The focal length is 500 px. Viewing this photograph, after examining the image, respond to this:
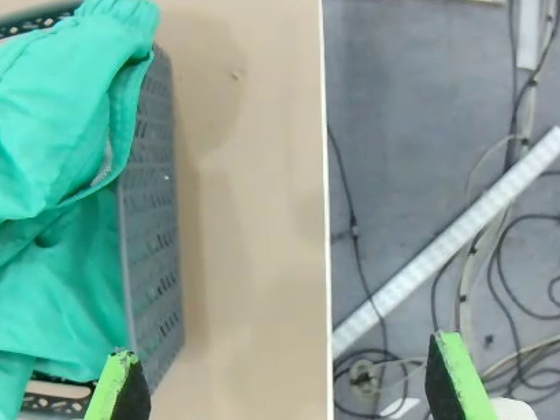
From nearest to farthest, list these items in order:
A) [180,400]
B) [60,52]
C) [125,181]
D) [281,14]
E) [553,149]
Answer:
[60,52] < [125,181] < [281,14] < [180,400] < [553,149]

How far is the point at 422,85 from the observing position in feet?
4.121

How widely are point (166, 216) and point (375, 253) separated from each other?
989mm

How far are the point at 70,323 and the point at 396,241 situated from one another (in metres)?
1.101

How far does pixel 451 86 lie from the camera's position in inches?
49.11

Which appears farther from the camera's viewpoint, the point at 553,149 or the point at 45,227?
the point at 553,149

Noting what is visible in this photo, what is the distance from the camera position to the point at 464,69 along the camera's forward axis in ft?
4.060

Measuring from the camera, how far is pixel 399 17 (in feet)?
4.075

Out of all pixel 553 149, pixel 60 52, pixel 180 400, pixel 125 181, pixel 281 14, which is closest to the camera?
pixel 60 52

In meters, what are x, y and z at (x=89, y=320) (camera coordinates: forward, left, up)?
(0.310, 0.127, -0.072)

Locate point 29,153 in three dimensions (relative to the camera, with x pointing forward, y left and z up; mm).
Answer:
(243, 134, 32)

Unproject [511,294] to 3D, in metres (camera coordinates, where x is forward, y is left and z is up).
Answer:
(1.274, -0.644, -0.230)

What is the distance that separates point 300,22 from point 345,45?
0.925 meters

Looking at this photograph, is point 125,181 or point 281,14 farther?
point 281,14

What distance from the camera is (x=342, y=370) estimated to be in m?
1.354

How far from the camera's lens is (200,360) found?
441 millimetres

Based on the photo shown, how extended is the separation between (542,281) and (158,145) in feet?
4.055

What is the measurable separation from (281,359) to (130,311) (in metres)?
0.171

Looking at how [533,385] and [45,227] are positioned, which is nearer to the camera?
[45,227]

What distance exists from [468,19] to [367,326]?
2.913 feet

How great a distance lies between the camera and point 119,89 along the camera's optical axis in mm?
239

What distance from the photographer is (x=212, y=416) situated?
44.6 cm

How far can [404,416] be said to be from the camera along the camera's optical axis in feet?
4.416
